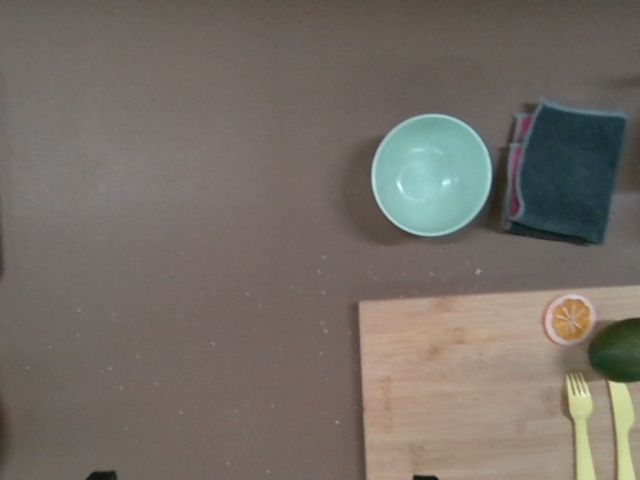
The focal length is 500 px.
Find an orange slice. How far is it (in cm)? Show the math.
Pixel: (570, 316)
Endpoints: (545, 320), (595, 320)
Size in pixels = 595 - 545 = 50 px
Physical size ≈ 5.6 cm
Depth = focal length * physical size / size in pixels = 500 * 5.6 / 50 = 56.0 cm
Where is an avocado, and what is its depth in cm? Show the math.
Pixel: (630, 349)
Endpoints: (634, 318), (634, 381)
Size in pixels = 381 - 318 = 63 px
Physical size ≈ 6.5 cm
Depth = focal length * physical size / size in pixels = 500 * 6.5 / 63 = 51.6 cm
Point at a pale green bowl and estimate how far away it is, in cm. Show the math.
Pixel: (432, 161)
Endpoints: (431, 114), (431, 235)
Size in pixels = 235 - 114 = 121 px
Physical size ≈ 12.0 cm
Depth = focal length * physical size / size in pixels = 500 * 12.0 / 121 = 49.6 cm
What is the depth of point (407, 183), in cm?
53.6
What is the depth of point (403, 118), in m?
0.544
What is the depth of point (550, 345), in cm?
55.8
